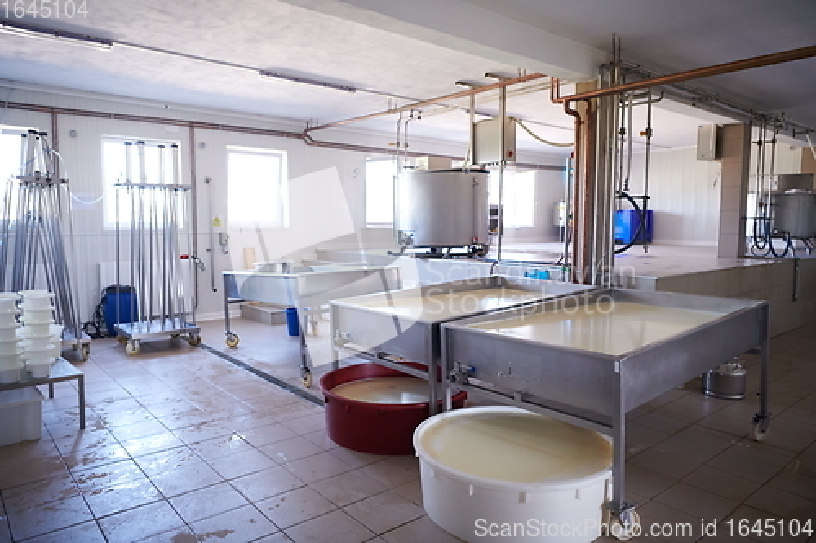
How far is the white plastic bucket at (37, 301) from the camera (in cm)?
306.6
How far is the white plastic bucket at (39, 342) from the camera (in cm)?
307.0
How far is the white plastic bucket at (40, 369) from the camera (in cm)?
306.8
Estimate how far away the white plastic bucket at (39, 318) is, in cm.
304.9
